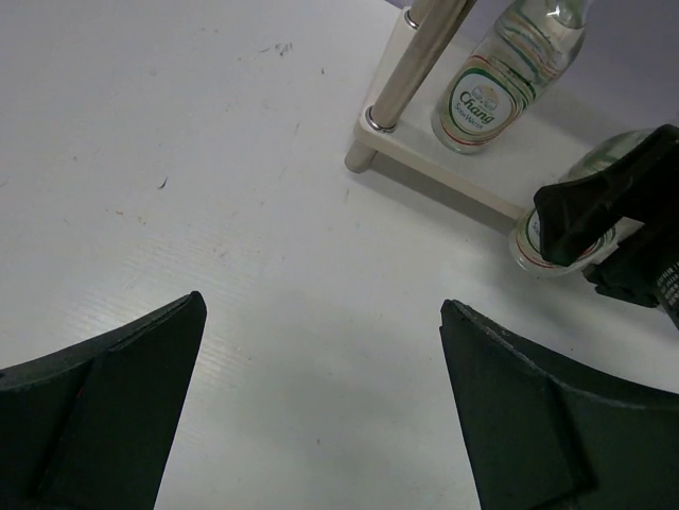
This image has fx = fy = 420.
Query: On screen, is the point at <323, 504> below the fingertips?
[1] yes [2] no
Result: 1
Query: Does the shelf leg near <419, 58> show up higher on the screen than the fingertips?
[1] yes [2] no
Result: 1
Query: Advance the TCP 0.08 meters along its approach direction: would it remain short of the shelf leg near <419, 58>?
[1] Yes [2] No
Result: 1
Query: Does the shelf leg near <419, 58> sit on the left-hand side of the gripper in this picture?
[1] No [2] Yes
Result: 1
